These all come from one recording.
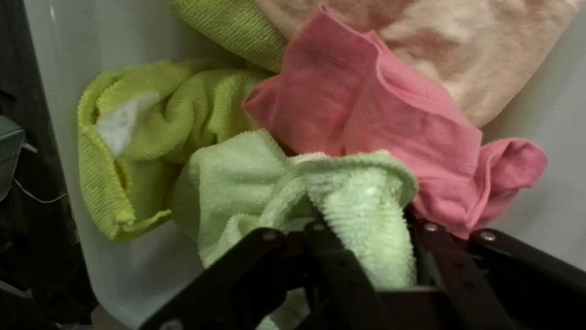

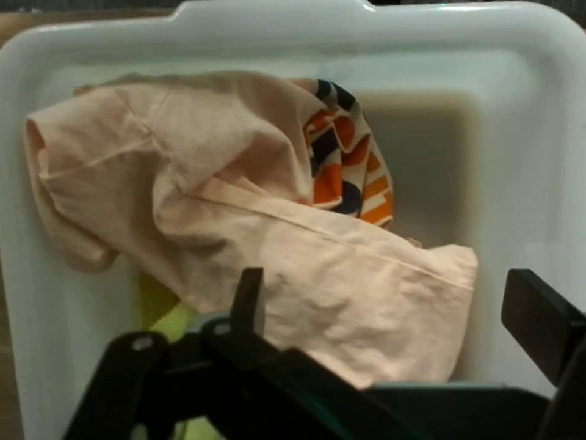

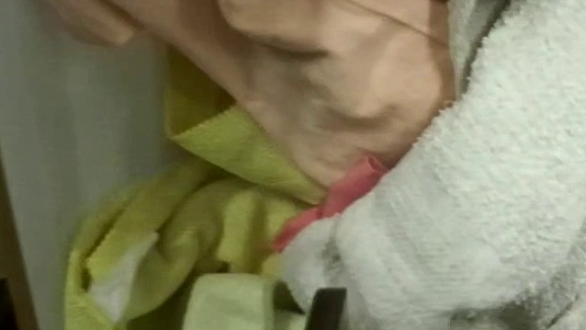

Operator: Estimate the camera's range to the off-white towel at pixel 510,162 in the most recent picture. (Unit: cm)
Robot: 19.6cm
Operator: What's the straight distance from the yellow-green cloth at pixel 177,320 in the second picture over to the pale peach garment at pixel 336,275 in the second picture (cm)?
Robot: 9.2cm
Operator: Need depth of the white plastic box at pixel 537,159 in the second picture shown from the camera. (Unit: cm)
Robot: 20.9cm
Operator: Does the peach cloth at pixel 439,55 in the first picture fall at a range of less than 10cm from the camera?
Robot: No
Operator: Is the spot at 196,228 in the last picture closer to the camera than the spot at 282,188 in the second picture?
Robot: No
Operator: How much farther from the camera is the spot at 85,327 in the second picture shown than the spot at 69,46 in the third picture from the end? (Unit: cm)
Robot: 9.3cm
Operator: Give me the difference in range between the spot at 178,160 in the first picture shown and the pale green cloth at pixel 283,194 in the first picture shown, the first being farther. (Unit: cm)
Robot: 6.7cm
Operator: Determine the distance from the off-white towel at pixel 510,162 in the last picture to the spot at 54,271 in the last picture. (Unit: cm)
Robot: 19.3cm
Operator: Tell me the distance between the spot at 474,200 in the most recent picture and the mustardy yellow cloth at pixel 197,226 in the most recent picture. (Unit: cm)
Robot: 14.8cm
